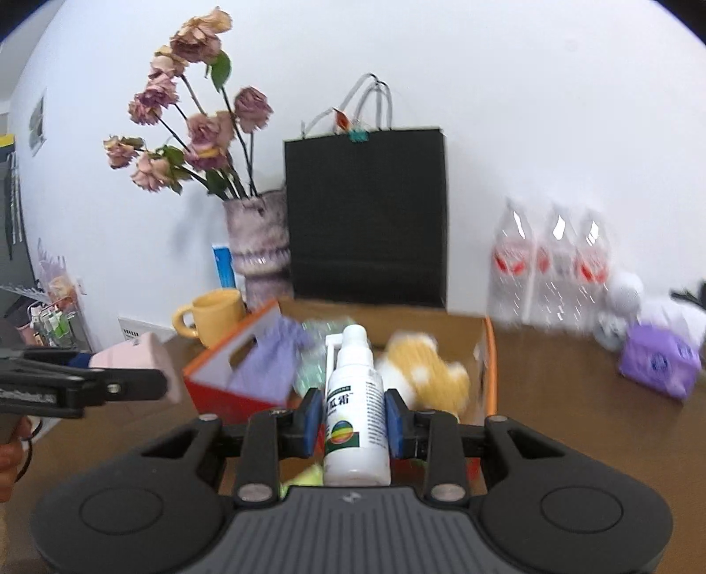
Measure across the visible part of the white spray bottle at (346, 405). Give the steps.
Actual size ~ 2.4 cm
Edges: (325, 405), (384, 405)
Apparent size = 384 - 325 = 59 px
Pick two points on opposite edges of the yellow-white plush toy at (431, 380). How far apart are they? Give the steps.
Actual size ~ 11.0 cm
Edges: (386, 345), (466, 408)
Apparent size = sqrt((466 - 386)**2 + (408 - 345)**2) = 102 px
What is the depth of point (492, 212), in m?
0.50
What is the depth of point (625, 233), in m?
0.41
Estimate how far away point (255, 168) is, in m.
0.62
